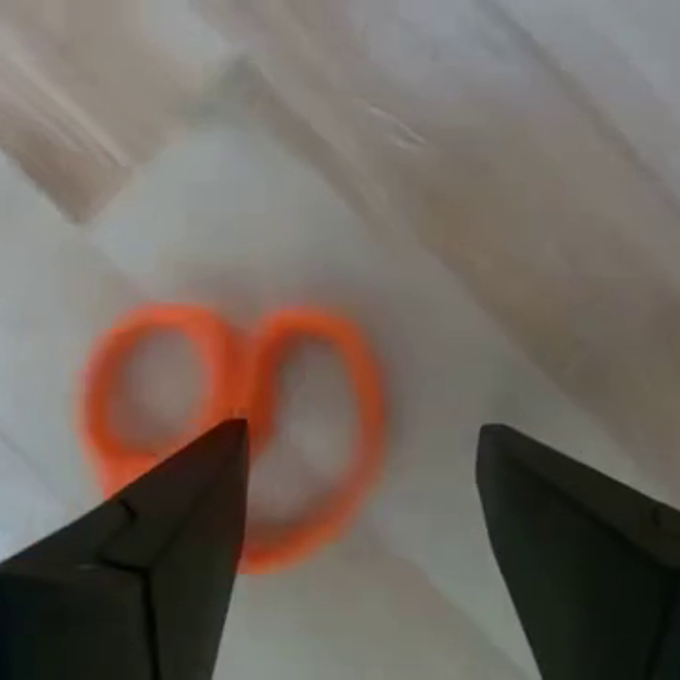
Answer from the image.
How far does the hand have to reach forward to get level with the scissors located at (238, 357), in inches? 0.5 in
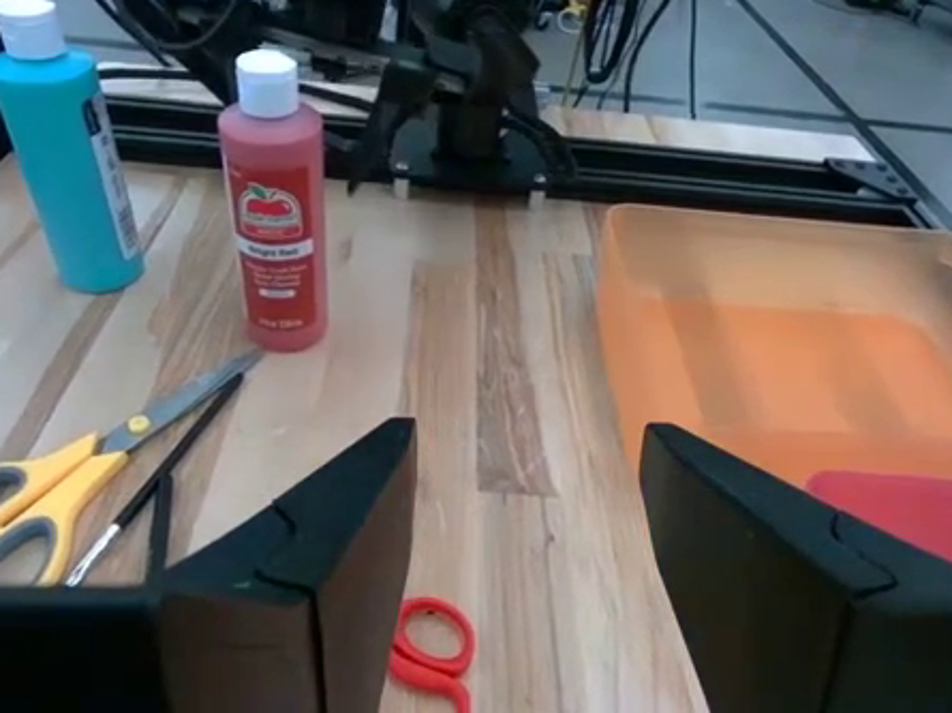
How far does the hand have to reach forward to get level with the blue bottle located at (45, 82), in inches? 10.5 in
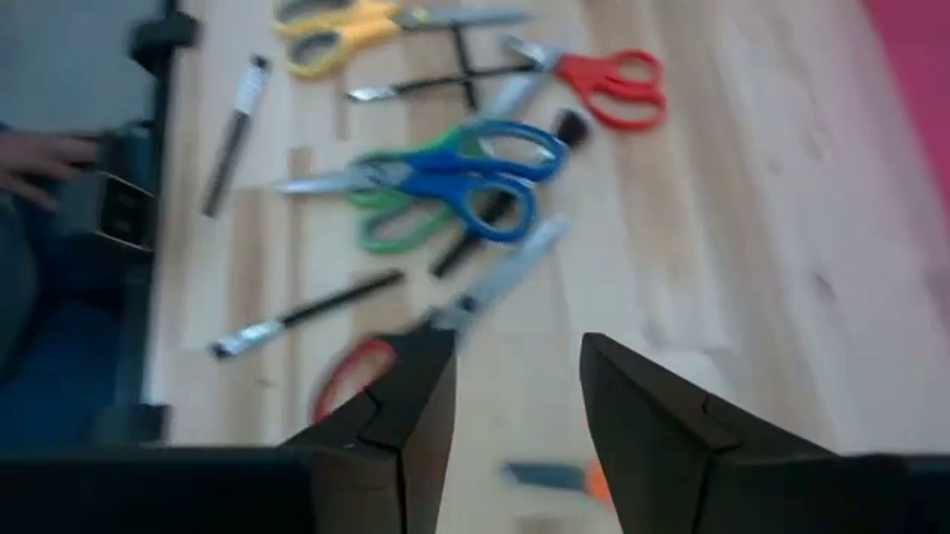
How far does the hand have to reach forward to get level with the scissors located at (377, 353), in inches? 6.4 in
